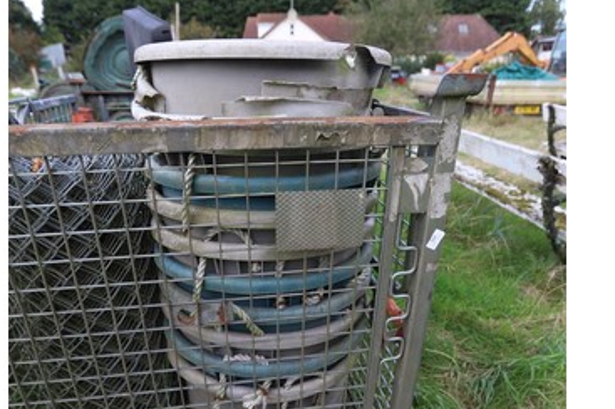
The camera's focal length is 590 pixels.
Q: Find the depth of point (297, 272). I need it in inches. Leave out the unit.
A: 48.1
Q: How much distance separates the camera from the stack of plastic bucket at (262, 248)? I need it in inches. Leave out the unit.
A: 46.8
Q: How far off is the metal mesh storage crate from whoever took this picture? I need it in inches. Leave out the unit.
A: 50.2
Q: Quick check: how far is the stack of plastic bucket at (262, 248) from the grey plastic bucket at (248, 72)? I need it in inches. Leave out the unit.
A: 13.5
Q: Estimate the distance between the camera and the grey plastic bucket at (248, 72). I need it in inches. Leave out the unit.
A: 44.8
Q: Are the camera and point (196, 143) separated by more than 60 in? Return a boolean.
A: False
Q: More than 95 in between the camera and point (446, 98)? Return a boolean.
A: False
